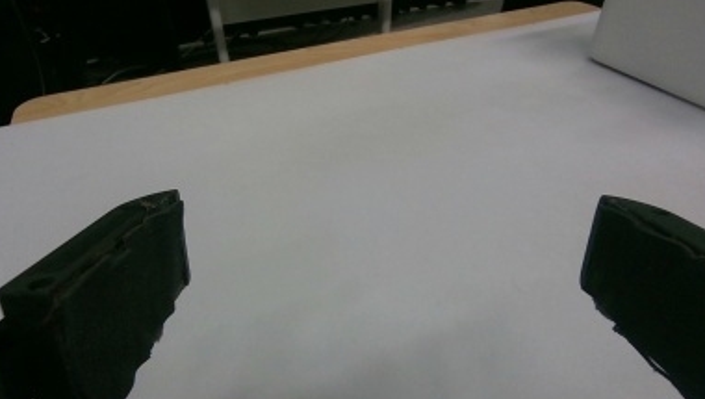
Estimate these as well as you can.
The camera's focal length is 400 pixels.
[INFO] the surface at <698, 284> depth from viewpoint: 6.7 centimeters
[INFO] distance from camera to the surface at <347, 2>: 178.1 centimeters
[INFO] farther object (the surface at <312, 195> | the surface at <284, 125>): The surface at <284, 125>
[INFO] range to the surface at <177, 154>: 30.3 centimeters
[INFO] the surface at <347, 2> to the surface at <177, 154> straight line: 170.6 centimeters
[INFO] the surface at <125, 214>/the surface at <676, 167> closer to camera: The surface at <125, 214>
